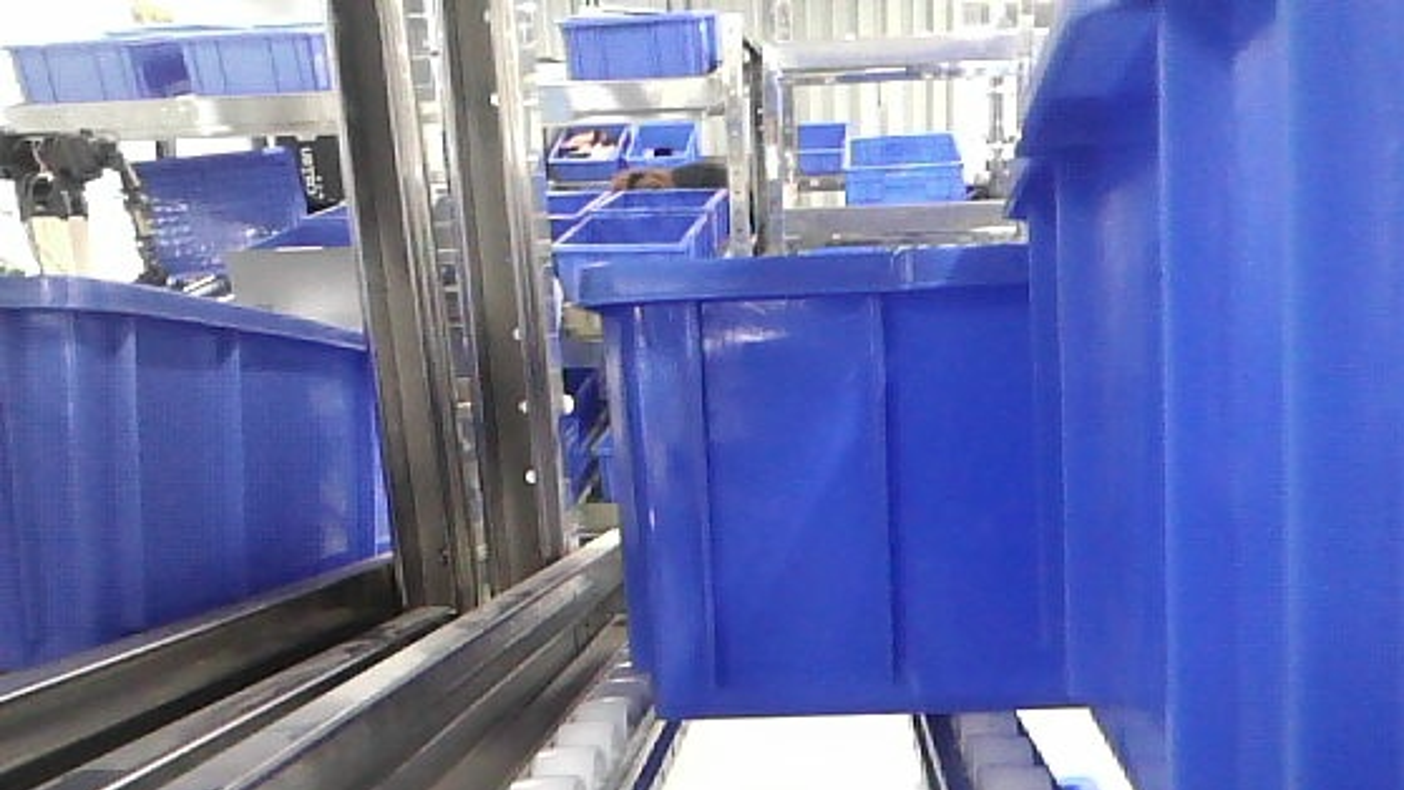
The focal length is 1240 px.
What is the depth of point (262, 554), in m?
0.800
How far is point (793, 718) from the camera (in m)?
0.530
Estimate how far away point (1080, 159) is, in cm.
36.9
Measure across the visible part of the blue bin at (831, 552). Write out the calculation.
True size ~ 18.6 cm
Edges: (815, 259), (841, 711)
Apparent size = sqrt((841 - 815)**2 + (711 - 259)**2) = 453 px
